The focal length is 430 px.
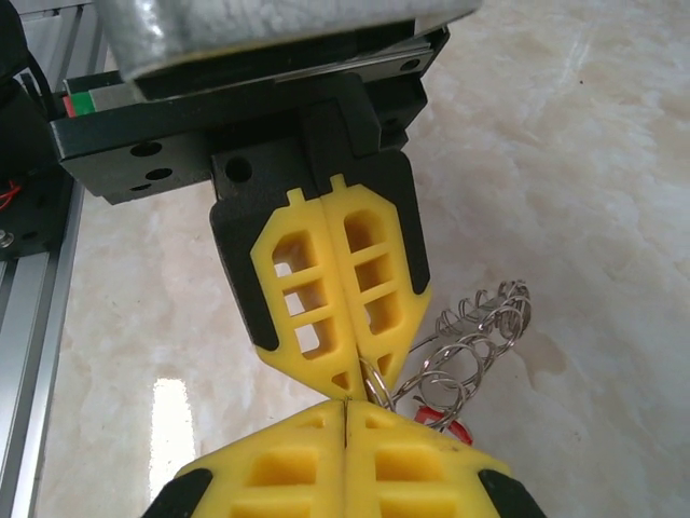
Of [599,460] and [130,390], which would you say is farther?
[130,390]

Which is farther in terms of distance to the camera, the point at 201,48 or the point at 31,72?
the point at 31,72

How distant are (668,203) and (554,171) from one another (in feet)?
0.261

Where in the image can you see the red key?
[440,421]

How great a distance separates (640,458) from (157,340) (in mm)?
273

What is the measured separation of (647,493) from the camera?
200mm

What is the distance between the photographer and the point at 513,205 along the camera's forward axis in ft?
1.007

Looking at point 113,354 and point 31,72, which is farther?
point 31,72

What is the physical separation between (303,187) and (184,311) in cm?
19.8

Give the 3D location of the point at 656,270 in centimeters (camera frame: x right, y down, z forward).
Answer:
(19.9, 0.4, 26.9)

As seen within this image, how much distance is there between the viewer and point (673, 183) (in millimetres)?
310

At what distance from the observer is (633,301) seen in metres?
0.258

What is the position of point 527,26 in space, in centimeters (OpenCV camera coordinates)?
(19.5, -25.4, 44.9)

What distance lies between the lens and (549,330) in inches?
9.84

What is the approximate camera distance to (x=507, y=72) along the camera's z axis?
0.402 metres

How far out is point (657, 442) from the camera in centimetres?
21.2

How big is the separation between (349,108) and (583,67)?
40.3 cm

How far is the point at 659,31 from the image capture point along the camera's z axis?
16.82 inches
